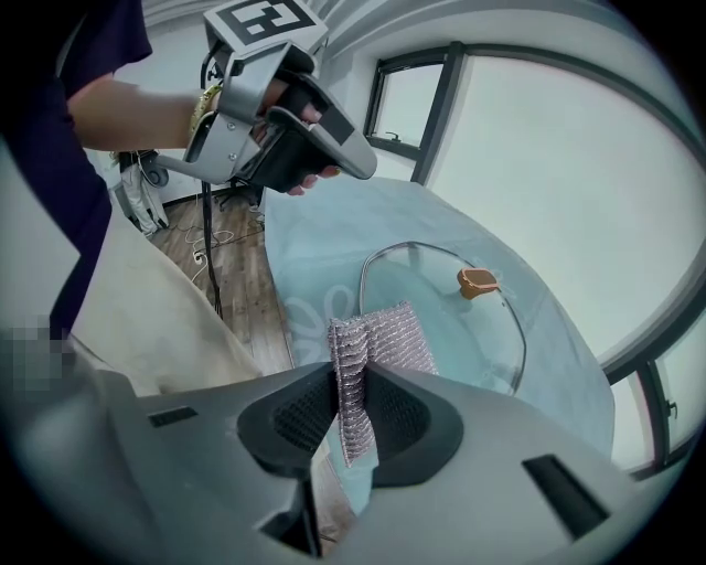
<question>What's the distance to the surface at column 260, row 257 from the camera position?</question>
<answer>51.2 inches.</answer>
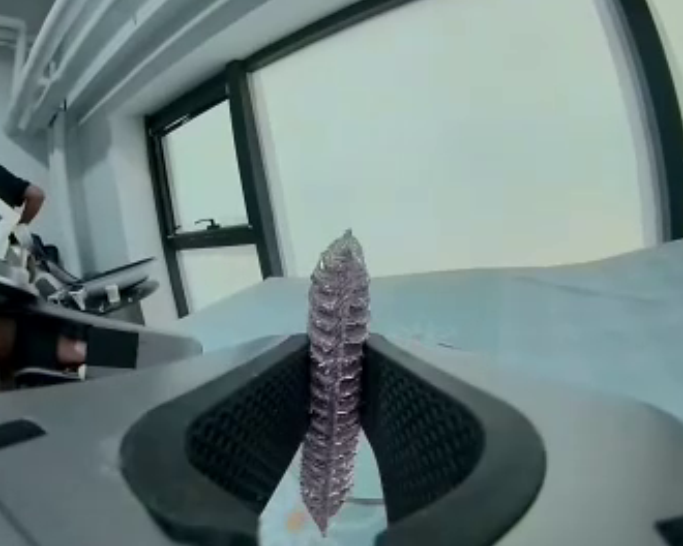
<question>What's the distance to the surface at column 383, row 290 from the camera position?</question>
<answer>34.2 inches.</answer>
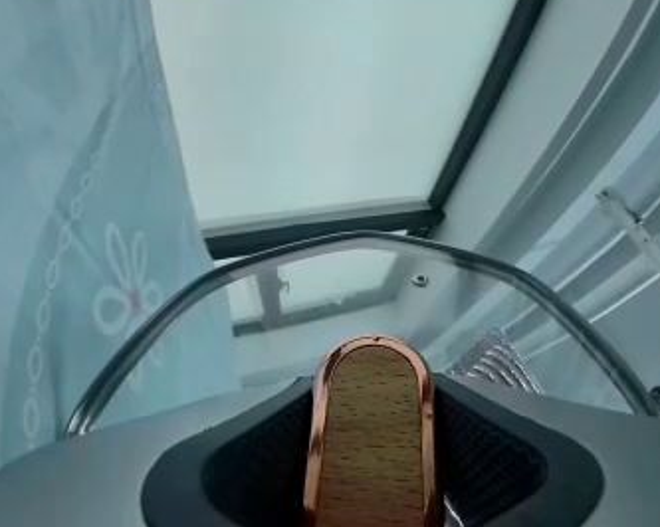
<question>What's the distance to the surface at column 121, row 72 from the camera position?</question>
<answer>10.1 inches.</answer>
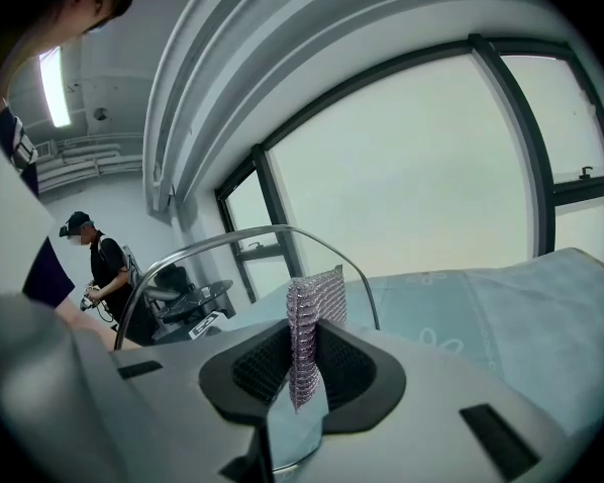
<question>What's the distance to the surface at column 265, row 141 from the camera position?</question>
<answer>44.9 inches.</answer>
